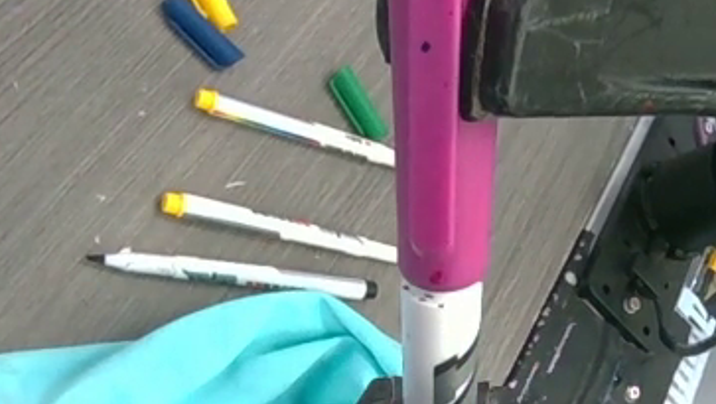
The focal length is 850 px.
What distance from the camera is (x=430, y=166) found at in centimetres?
8.9

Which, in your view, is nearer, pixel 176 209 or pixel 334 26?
pixel 176 209

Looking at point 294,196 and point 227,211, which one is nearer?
point 227,211

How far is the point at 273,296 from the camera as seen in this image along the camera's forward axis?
0.356 metres

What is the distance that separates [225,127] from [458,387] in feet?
1.057

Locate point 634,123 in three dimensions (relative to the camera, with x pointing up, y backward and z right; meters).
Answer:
(0.054, -0.581, 0.191)

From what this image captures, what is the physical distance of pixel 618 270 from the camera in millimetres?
513

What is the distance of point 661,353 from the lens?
1.700 feet

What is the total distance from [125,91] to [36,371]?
0.435 feet

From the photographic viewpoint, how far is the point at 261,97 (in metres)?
0.429

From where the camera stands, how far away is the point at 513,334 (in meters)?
0.465

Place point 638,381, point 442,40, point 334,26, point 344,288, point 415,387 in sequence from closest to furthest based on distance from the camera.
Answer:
point 442,40, point 415,387, point 344,288, point 334,26, point 638,381

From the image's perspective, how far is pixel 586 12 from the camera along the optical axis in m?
0.084

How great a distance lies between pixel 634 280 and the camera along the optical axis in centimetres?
51.6

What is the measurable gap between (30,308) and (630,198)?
1.195 feet

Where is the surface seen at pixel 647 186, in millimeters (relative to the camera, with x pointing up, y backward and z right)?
(11, -541, 188)

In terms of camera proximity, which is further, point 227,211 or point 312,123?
point 312,123

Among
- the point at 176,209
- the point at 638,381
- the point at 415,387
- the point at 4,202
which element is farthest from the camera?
the point at 638,381

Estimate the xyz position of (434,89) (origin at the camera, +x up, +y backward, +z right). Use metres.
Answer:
(0.011, -0.085, 0.008)

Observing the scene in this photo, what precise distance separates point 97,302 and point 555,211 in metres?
0.278

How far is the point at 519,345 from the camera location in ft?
1.526

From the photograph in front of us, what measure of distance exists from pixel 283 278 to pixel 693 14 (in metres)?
0.316

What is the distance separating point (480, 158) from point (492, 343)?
1.243 feet
